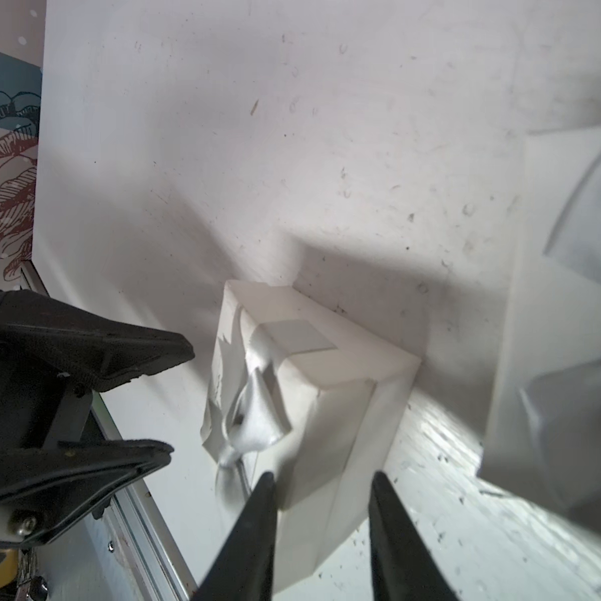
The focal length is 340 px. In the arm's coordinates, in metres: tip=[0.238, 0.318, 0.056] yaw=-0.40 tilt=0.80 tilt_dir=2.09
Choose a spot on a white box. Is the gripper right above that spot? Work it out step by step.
White box: pixel (342, 389)
Going straight down, the gripper lands at: (334, 482)
Gap right in the image ~ 0.005 m
Gap up in the image ~ 0.027 m
Image right, in the arm's axes = (cos(yaw), sin(yaw)) = (cos(-0.40), sin(-0.40)) = (0.921, -0.389)
Image up, in the arm's axes = (-sin(yaw), cos(yaw)) = (0.389, 0.921)
Move = gap right * image right + gap up * image up = 0.005 * (0.921, -0.389) + 0.027 * (0.389, 0.921) = (0.015, 0.023) m
Target = tip + move = (0.238, 0.318) + (0.015, 0.023) = (0.253, 0.341) m
Length of the move = sqrt(0.015**2 + 0.023**2) = 0.027 m
Lined up (within 0.02 m)? 0.027 >= 0.02, so no
